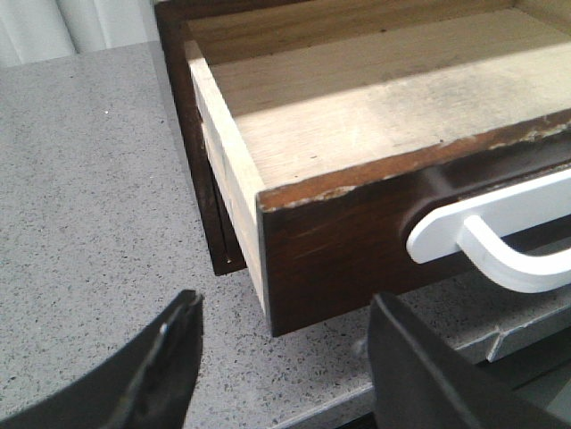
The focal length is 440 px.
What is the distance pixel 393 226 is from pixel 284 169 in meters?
0.11

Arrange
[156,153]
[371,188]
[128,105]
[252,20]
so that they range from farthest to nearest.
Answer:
[128,105], [156,153], [252,20], [371,188]

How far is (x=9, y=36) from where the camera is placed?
0.63 m

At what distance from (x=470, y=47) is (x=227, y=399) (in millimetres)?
327

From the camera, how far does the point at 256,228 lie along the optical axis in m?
0.15

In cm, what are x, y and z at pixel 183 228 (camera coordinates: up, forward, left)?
(-2.8, 39.4, 9.2)

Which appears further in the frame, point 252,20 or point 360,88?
point 360,88

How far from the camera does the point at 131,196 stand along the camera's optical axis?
1.408 ft

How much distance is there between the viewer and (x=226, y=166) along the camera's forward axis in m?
0.19

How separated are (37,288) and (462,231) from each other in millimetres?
325

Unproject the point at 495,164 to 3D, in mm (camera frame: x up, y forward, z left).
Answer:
(12, 163, -77)

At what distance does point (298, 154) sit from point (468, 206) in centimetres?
12.9

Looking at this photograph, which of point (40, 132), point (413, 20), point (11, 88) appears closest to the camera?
point (413, 20)

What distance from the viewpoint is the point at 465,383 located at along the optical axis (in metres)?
0.07

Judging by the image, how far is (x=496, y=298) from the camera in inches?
12.89

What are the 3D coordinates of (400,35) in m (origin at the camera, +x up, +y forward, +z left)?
(0.135, 0.372, -0.096)

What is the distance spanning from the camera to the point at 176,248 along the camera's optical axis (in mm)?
377

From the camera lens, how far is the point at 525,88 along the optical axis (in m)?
0.33

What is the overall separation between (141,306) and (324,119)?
0.639 feet

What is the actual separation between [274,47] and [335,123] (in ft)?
0.27

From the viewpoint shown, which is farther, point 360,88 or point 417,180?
point 360,88

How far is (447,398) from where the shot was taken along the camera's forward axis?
6.9 centimetres

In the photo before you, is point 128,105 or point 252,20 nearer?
point 252,20
